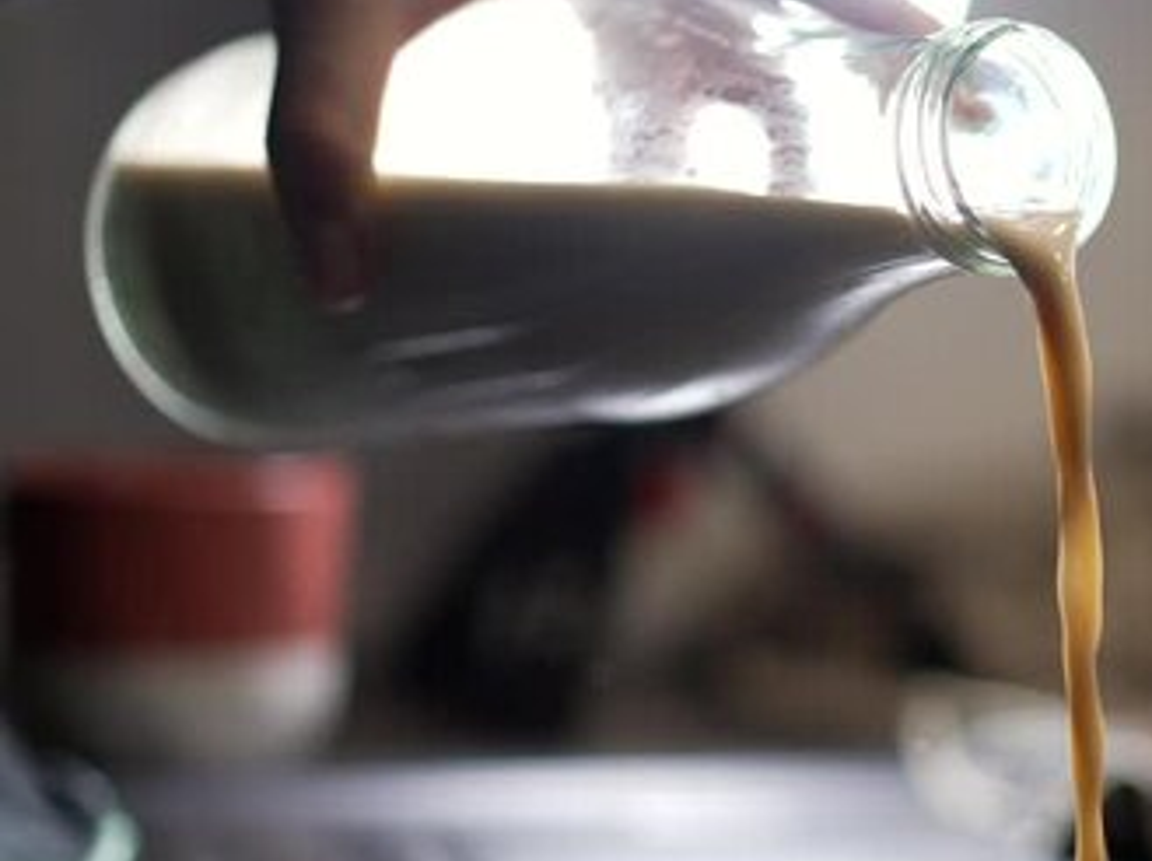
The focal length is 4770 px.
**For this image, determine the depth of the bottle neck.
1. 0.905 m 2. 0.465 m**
1

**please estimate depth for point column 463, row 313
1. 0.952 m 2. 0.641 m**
1

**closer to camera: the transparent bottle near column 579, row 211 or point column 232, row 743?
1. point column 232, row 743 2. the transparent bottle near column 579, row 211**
2

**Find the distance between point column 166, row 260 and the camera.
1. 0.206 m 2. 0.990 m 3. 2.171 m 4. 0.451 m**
2

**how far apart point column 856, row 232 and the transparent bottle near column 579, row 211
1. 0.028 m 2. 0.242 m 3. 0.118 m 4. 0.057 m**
4

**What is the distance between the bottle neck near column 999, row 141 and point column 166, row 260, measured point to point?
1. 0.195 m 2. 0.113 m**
1

